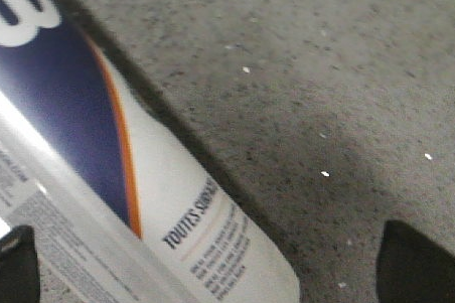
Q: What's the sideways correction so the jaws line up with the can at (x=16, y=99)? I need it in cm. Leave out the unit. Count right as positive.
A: -6.8
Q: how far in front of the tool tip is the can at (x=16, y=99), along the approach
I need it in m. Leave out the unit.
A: 0.065
